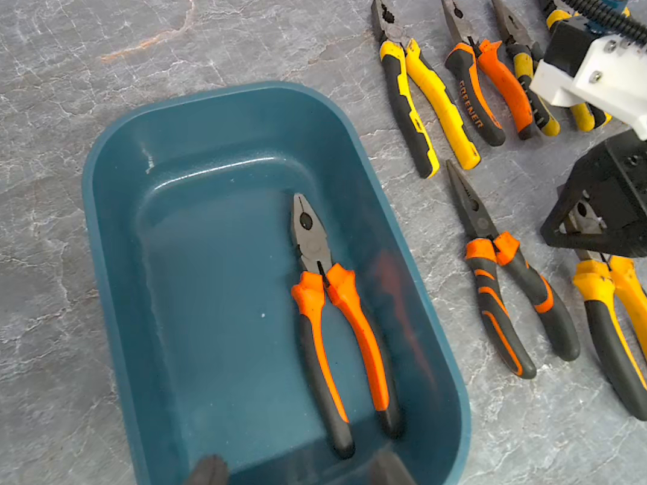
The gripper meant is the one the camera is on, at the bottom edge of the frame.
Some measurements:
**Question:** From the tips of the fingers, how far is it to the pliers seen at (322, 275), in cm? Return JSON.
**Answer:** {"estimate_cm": 18.9}

